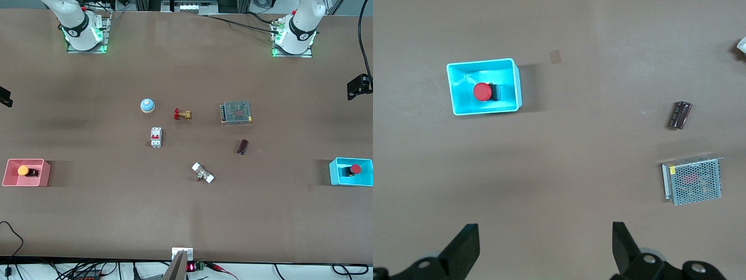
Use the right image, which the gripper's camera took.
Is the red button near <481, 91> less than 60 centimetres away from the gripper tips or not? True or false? true
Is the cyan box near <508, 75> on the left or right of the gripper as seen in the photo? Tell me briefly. To grasp the cyan box near <508, 75>, the jaws have to slide left.
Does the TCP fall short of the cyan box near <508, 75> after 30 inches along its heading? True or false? false
